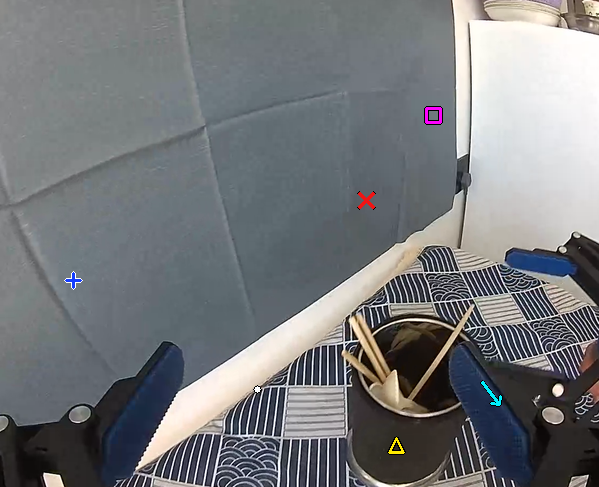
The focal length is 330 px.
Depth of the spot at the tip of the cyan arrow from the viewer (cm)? 7.0 centimeters.
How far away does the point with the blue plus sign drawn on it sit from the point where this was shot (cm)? 26.3 centimeters.
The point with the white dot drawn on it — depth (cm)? 40.5 centimeters.
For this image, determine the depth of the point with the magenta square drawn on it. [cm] 58.8 centimeters.
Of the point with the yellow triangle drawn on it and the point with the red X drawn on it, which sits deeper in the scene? The point with the red X drawn on it.
